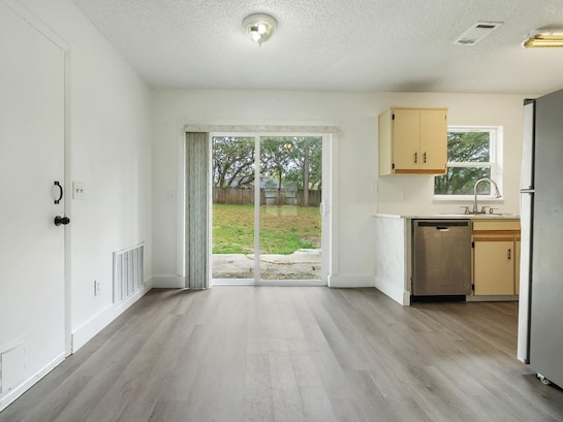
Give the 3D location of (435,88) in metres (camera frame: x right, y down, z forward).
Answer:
(1.90, -1.53, 3.79)

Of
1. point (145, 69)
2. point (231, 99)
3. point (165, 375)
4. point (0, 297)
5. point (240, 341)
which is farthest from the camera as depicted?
point (231, 99)

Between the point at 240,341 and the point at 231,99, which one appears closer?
the point at 240,341

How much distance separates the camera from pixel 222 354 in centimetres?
202

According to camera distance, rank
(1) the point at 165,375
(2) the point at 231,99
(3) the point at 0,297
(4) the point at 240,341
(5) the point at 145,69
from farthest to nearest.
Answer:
(2) the point at 231,99, (5) the point at 145,69, (4) the point at 240,341, (1) the point at 165,375, (3) the point at 0,297

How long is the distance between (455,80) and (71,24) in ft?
12.6

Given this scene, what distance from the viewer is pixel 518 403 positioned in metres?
1.62

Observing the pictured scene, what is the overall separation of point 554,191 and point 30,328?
120 inches

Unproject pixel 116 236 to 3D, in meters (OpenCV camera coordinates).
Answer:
(-1.54, 0.24, 2.68)

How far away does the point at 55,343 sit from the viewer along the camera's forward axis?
1827mm

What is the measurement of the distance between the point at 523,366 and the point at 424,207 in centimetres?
220

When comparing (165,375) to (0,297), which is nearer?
(0,297)

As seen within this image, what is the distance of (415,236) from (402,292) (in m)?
0.60

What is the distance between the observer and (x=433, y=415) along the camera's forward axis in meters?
1.50

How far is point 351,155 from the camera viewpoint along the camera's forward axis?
3.85m

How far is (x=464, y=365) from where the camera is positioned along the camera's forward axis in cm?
199

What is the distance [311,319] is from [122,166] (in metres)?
2.30

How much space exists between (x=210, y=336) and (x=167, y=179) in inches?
83.1

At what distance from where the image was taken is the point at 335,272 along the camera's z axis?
3830mm

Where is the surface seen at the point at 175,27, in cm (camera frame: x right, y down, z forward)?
(-86, -148, 233)

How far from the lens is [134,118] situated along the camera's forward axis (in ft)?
10.2

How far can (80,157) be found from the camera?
6.83 feet

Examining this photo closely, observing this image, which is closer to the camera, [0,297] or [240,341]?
[0,297]
